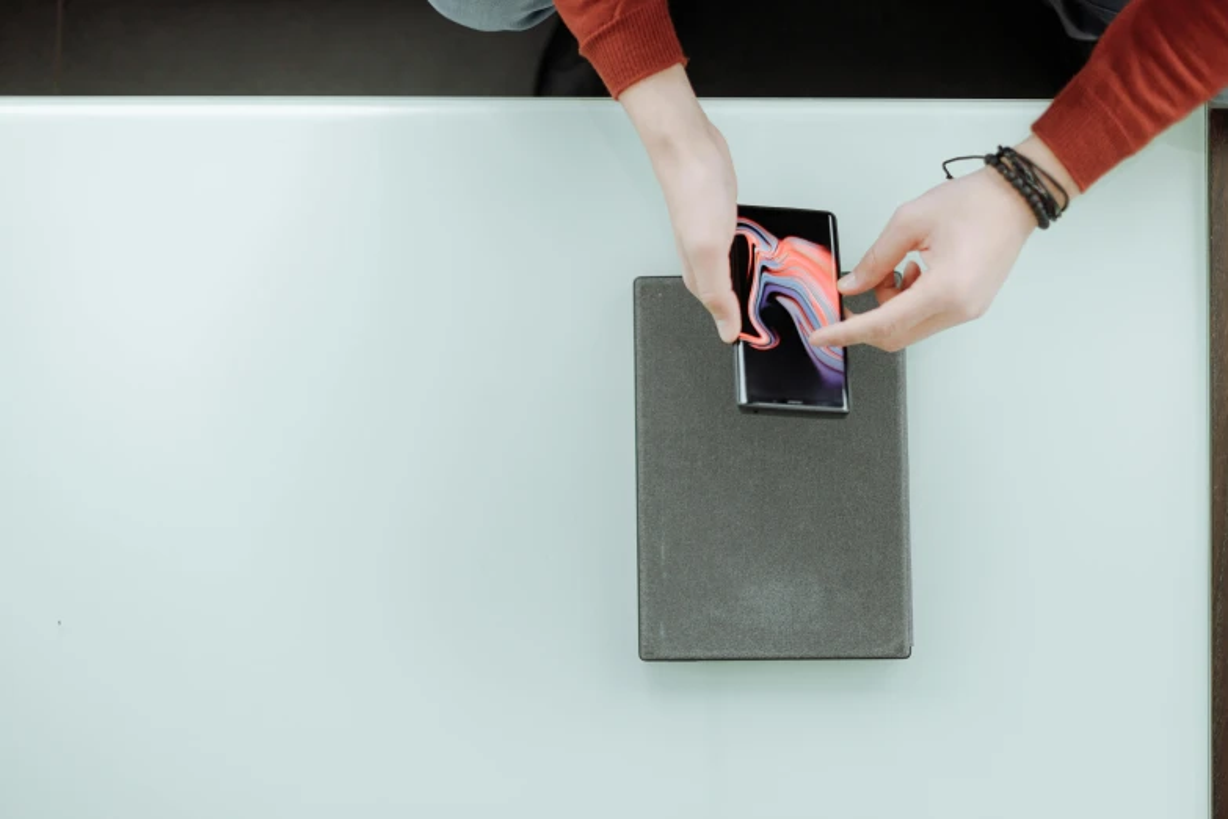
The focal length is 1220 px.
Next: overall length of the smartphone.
14.5 centimetres

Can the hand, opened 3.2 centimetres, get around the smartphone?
No

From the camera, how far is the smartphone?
86.3 centimetres

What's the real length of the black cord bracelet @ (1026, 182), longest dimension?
8.3 centimetres

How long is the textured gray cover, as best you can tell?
31.2 centimetres

